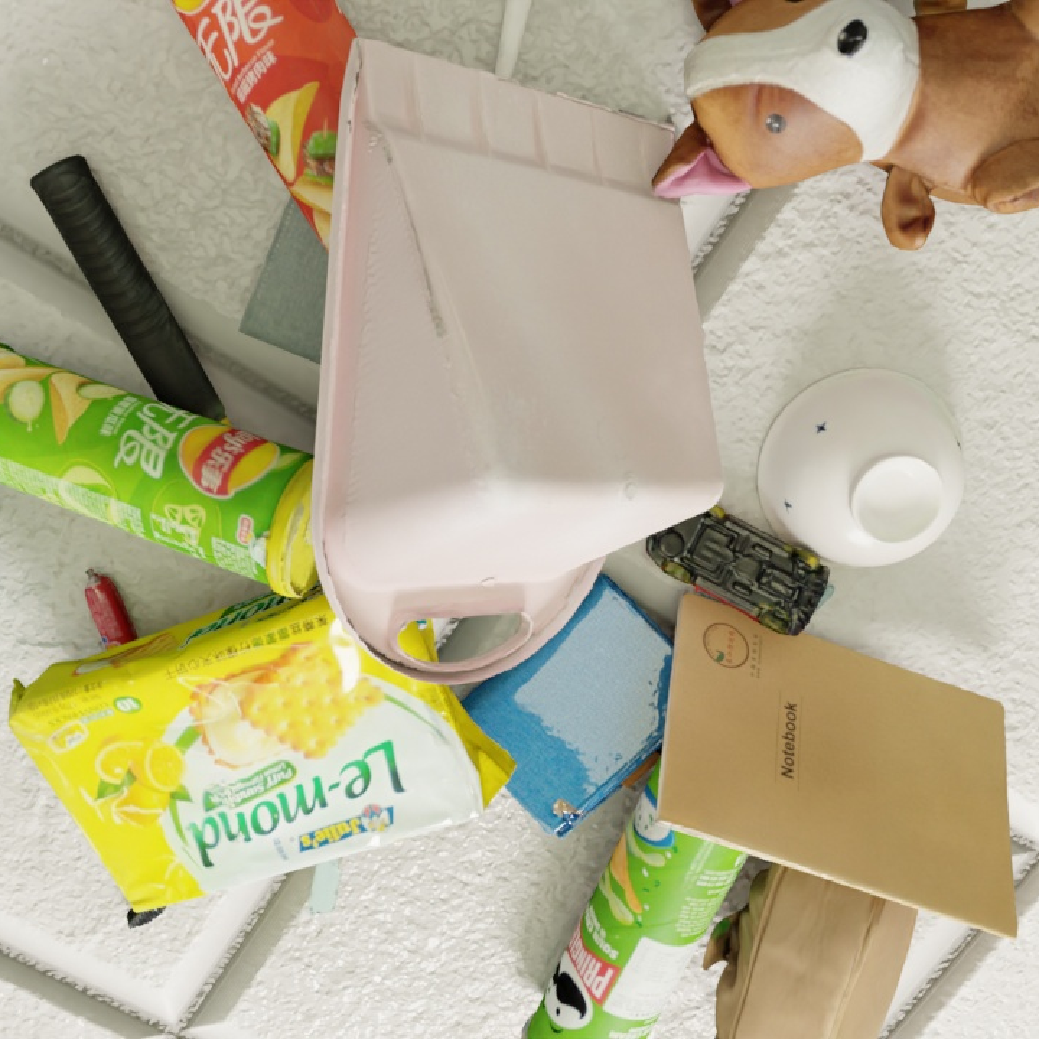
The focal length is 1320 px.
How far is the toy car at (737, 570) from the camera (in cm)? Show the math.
Edges: (648, 537), (809, 621)
Actual size ≈ 10.4 cm
Size in the image = sqrt((809 - 648)^2 + (621 - 537)^2) = 182 px
Depth = focal length * actual size / size in the image = 1320 * 10.4 / 182 = 75.4 cm
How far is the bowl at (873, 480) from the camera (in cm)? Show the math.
Edges: (757, 468), (963, 468)
Actual size ≈ 11.3 cm
Size in the image = 963 - 757 = 206 px
Depth = focal length * actual size / size in the image = 1320 * 11.3 / 206 = 72.4 cm
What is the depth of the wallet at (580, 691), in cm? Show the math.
Edges: (506, 786), (670, 640)
Actual size ≈ 12.8 cm
Size in the image = sqrt((670 - 506)^2 + (786 - 640)^2) = 220 px
Depth = focal length * actual size / size in the image = 1320 * 12.8 / 220 = 76.8 cm
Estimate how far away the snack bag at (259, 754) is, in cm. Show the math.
Edges: (60, 802), (452, 690)
Actual size ≈ 22.1 cm
Size in the image = sqrt((452 - 60)^2 + (802 - 690)^2) = 408 px
Depth = focal length * actual size / size in the image = 1320 * 22.1 / 408 = 71.5 cm
